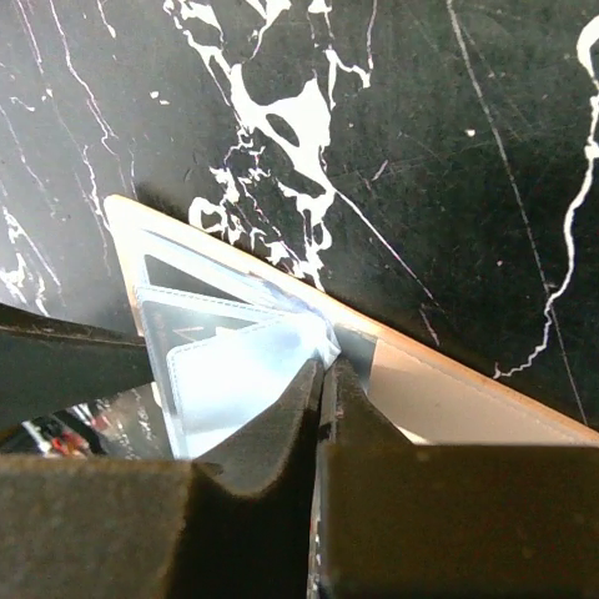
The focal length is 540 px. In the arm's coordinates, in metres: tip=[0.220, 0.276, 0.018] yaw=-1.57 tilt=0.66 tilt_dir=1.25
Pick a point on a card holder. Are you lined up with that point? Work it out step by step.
Card holder: pixel (472, 402)
Spot straight below the gripper: (337, 357)
Offset right in the image ≈ 0.042 m
Offset up in the image ≈ 0.011 m (as if seen from straight overhead; perspective puts the point's pixel below the landing spot)
Image right, in the arm's axes = (cos(yaw), sin(yaw)) = (cos(-1.57), sin(-1.57)) = (0.001, -1.000)
Image up, in the arm's axes = (-sin(yaw), cos(yaw)) = (1.000, 0.001)
Move = offset right × image right + offset up × image up = 0.042 × (0.001, -1.000) + 0.011 × (1.000, 0.001) = (0.011, -0.042) m
Goal = tip + move = (0.220, 0.276) + (0.011, -0.042) = (0.231, 0.234) m
Distance to move = √(0.011² + (-0.042)²) = 0.043 m
Lined up (within 0.02 m)? 0.043 ≥ 0.02, so no
